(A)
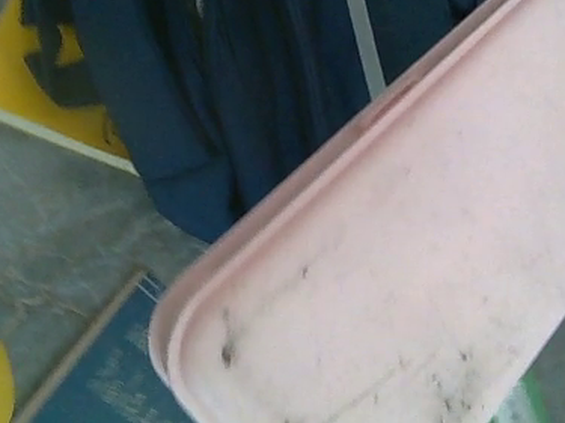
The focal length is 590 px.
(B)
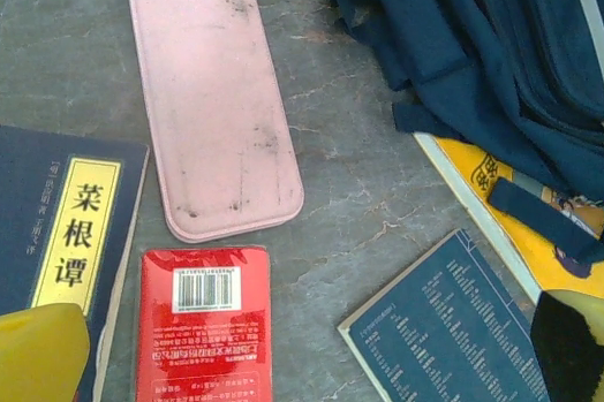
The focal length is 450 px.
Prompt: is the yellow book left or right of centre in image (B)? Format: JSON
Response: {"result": "right"}

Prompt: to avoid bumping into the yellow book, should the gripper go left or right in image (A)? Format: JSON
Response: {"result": "right"}

